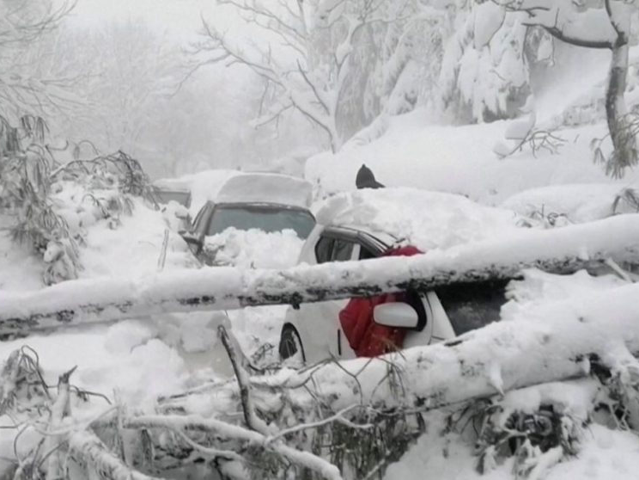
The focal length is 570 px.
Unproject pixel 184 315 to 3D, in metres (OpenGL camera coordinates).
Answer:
(-0.98, -0.55, -4.25)

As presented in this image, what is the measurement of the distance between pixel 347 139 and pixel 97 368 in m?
24.7

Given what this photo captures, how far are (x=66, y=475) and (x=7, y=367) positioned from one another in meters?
0.81

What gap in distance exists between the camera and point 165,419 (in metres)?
2.70

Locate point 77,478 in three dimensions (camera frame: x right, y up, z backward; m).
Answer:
(-1.07, -1.06, -2.62)

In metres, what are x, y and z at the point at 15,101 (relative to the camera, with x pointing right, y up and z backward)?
(-6.09, 2.78, -11.85)

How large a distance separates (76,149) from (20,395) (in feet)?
12.9

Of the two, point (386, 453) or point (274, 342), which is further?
point (274, 342)

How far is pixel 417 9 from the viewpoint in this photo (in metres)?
20.9

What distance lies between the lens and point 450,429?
291 centimetres

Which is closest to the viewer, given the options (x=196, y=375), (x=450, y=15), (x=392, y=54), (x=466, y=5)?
(x=196, y=375)

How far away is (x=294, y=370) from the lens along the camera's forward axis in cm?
304

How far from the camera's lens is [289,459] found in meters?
2.50

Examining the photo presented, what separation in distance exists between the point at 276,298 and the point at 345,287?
46cm

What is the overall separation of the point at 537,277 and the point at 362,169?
3254mm

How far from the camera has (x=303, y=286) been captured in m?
3.79

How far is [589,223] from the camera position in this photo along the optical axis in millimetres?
3737

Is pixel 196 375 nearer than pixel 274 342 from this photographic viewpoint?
Yes

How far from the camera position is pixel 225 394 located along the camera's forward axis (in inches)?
115

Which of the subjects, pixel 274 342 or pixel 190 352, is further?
pixel 274 342

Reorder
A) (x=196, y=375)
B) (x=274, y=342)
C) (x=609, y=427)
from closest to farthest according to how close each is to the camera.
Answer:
(x=609, y=427) → (x=196, y=375) → (x=274, y=342)

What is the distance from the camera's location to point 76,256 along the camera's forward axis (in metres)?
4.89

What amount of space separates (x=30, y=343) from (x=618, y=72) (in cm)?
864
